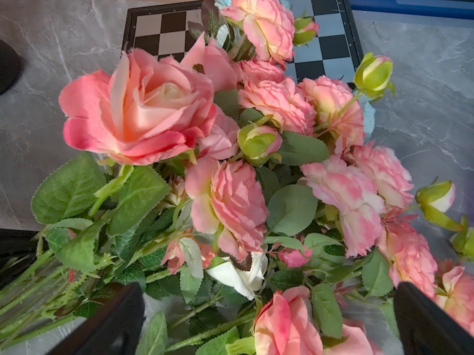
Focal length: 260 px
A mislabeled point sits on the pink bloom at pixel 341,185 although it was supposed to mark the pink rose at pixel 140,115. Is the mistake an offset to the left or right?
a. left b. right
b. right
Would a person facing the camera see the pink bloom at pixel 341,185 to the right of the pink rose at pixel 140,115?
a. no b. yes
a. no
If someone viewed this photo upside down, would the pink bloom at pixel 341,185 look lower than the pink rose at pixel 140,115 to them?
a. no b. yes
a. no
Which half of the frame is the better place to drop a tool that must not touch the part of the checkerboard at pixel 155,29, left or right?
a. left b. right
b. right
